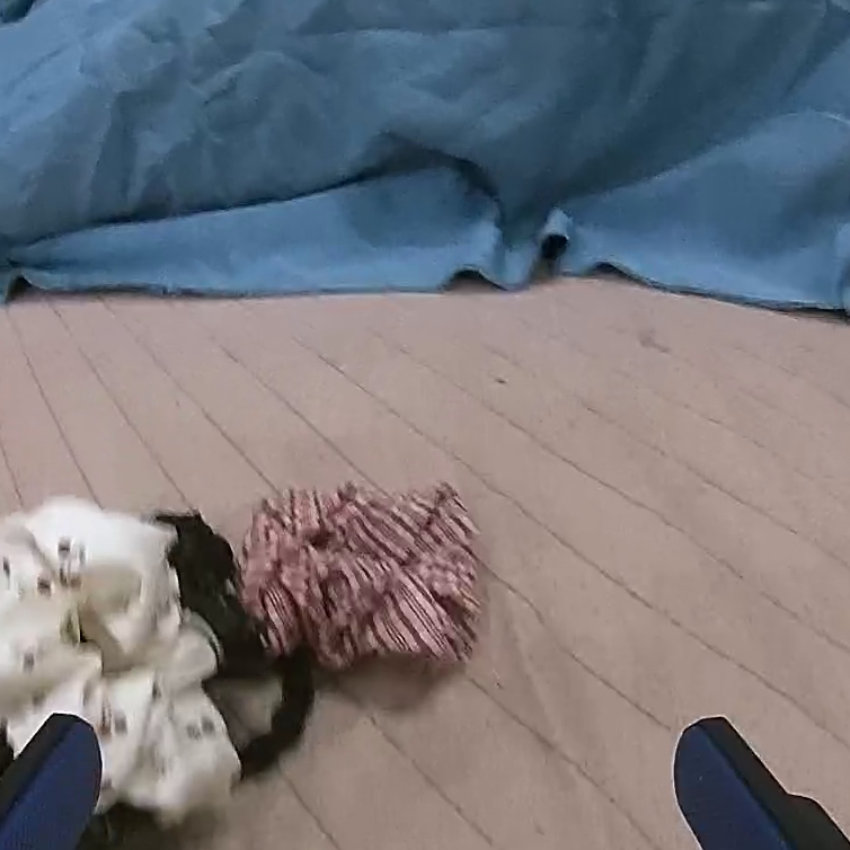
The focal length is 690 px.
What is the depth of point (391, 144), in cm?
41.0
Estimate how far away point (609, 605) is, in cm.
23.3
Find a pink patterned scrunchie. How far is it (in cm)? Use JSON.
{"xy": [353, 573], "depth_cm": 21.0}
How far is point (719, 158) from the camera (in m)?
0.387
